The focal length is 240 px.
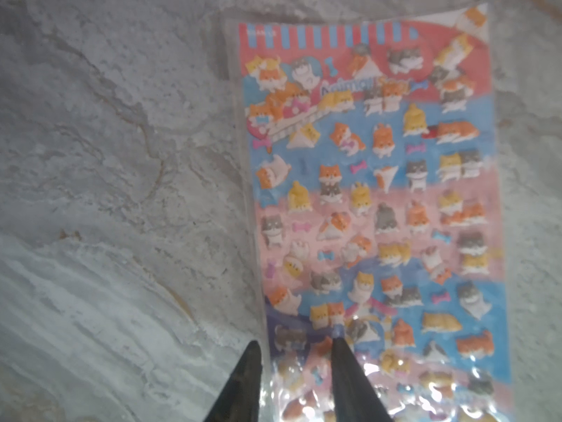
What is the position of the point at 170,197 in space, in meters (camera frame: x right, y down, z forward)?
(-0.048, -0.005, 0.108)

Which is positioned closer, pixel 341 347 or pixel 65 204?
pixel 341 347

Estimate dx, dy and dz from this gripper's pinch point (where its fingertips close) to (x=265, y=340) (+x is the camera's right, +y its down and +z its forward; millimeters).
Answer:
(-13, 1, 10)

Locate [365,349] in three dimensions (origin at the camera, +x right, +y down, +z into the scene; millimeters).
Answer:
(36, 55, 97)

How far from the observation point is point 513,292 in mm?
88

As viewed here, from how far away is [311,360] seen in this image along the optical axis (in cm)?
10.0

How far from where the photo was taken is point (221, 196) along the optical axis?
0.342ft

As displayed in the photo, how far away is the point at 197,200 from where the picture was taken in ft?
0.348

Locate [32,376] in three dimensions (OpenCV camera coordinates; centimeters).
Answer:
(-12.1, 7.6, 12.2)

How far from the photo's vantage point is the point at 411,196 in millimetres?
92

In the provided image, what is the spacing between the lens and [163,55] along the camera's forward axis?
10.5cm

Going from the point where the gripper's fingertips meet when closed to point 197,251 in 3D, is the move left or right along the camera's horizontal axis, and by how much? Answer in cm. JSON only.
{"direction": "left", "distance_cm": 4.3}

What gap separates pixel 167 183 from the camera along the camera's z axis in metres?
0.108

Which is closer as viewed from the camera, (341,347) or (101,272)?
(341,347)

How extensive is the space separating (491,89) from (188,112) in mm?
121

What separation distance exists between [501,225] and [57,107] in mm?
195

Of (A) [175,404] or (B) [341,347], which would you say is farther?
(A) [175,404]

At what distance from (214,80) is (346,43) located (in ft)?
0.181

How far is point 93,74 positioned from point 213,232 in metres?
0.084

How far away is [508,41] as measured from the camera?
3.31 inches

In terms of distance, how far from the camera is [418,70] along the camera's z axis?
0.291 feet

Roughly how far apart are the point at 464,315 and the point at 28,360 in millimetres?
202

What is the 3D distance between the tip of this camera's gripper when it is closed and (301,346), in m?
0.008

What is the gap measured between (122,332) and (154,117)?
9.3cm

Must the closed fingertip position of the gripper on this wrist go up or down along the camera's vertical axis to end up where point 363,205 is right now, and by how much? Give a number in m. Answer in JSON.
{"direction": "up", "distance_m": 0.054}
